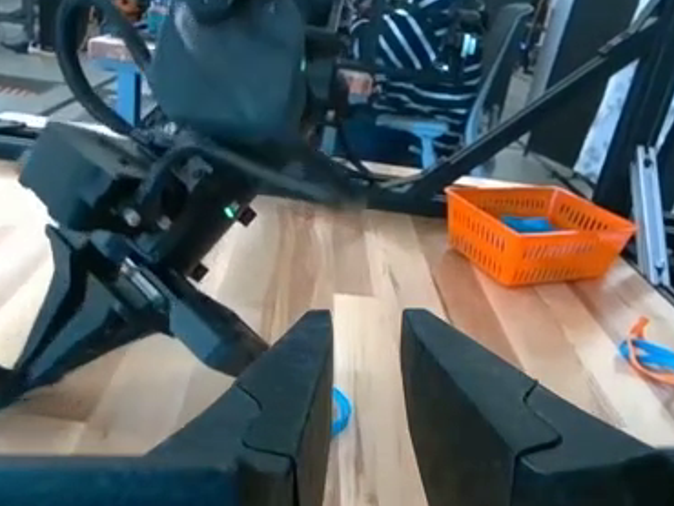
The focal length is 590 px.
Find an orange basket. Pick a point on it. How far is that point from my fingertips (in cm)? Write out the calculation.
Where the fingertips would meet: pixel (373, 339), depth ≈ 11.0 cm
Orange basket: pixel (563, 255), depth ≈ 52.3 cm
Forward = object depth − fingertip depth = 52.3 − 11.0 = 41.3 cm
Right of the fingertips ≈ 20.8 cm
Down from the fingertips ≈ -0.2 cm
Straight-line distance = √(forward² + right² + down²) = √(41.3² + 20.8² + (-0.2)²) = 46.2 cm
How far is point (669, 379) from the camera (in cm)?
41.5
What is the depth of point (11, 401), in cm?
30.1
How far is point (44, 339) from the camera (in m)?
0.298
